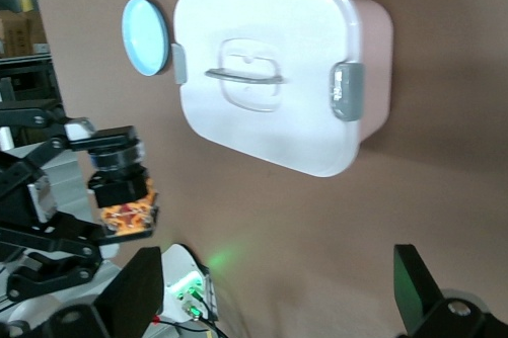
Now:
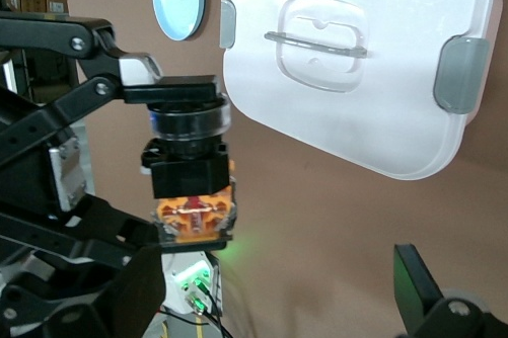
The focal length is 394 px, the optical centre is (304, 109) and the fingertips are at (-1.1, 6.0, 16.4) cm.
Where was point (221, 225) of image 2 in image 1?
[146, 221]
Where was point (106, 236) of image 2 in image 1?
[71, 236]
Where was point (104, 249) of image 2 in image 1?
[71, 244]
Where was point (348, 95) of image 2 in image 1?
[275, 114]
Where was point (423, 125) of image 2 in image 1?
[328, 133]
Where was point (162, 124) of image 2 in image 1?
[98, 162]
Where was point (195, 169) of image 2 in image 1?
[121, 187]
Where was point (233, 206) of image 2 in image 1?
[151, 208]
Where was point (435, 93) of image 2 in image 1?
[332, 107]
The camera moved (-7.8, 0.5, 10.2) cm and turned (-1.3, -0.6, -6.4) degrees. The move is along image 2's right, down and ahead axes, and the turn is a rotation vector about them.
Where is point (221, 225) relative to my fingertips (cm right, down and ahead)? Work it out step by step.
Match in image 1: (146, 221)
Lens distortion: small
Corrected for the turn = (146, 221) rotated by (1.3, 0.6, 6.4) degrees = (141, 193)
Disparity in x = 141 - 221 = -80 px
Pixels from centre = 141 - 304 = -163 px
Depth = (focal length * move right - pixels from centre * move ahead) / disparity = (394 * (-7.8) - (-163) * 10.2) / (-80) = (-3073.2 - (-1662.6)) / (-80) = -1410.6 / (-80) = 17.6 cm
Right of the camera = (x - centre x) * depth / focal length = (221 - 304) * 17.6 / 394 = -3.7 cm
Down from the camera = (y - centre y) * depth / focal length = (225 - 109) * 17.6 / 394 = 5.2 cm
From the fingertips = (right, down, depth) - fingertips = (-3.7, 5.2, 17.6) - (-1.1, 6.0, 16.4) = (-2.6, -0.8, 1.2) cm
Is that point where the fingertips would close? maybe
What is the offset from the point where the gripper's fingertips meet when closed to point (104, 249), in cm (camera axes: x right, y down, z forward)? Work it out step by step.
Match in image 1: (71, 244)
Lens distortion: small
Corrected for the turn = (71, 244) rotated by (1.3, 0.6, 6.4) degrees = (65, 207)
Disparity in y = 207 - 249 = -42 px
Pixels from centre = 207 - 109 = 98 px
Depth = (focal length * move down - pixels from centre * move ahead) / disparity = (394 * 0.5 - 98 * 10.2) / (-42) = (197 - 999.6) / (-42) = -802.6 / (-42) = 19.1 cm
Right of the camera: about -9.8 cm
Down from the camera: about 6.9 cm
From the fingertips = (right, down, depth) - fingertips = (-9.8, 6.9, 19.1) - (-1.1, 6.0, 16.4) = (-8.7, 0.9, 2.7) cm
Is that point where the fingertips would close? no
